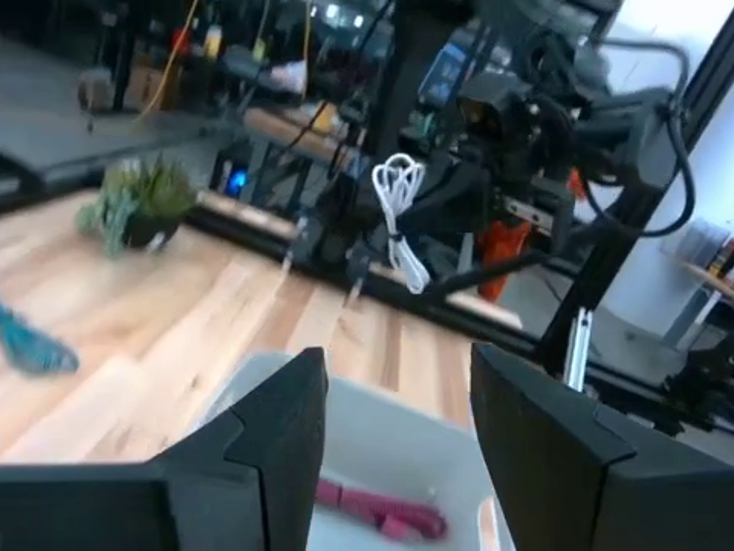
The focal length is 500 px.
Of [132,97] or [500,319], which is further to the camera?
[132,97]

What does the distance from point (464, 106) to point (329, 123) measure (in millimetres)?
1787

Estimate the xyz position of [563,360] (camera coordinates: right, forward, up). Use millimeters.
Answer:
(290, 741, -126)

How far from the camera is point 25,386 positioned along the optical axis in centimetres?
34.7

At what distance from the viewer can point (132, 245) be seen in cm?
57.7

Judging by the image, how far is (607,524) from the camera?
5.9 centimetres

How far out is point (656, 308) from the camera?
3936 mm

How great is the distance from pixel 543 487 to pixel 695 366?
86.7cm

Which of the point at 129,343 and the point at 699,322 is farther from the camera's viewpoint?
the point at 699,322

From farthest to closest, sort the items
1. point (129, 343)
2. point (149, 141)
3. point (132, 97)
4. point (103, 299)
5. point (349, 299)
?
point (132, 97) → point (149, 141) → point (349, 299) → point (103, 299) → point (129, 343)

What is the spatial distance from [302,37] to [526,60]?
388.3cm

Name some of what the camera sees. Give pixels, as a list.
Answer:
- cable (398, 207)

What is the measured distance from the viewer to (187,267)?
60.6 centimetres

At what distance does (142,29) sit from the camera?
361.2cm

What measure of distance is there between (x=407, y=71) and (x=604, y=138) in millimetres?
302

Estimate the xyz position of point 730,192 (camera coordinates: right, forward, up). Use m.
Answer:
(2.632, 3.658, 0.604)

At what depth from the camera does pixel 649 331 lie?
157.23 inches

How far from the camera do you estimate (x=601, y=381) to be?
76.2cm
